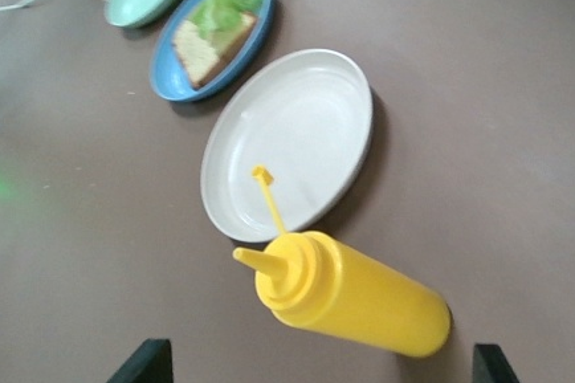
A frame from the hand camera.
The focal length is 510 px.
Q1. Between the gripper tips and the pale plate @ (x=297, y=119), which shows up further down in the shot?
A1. the gripper tips

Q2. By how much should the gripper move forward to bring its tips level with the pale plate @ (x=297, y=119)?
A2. around 34 centimetres

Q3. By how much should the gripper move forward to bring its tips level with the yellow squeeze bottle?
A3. around 8 centimetres

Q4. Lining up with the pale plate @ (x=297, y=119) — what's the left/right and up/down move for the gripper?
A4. 5 centimetres left, then 7 centimetres up

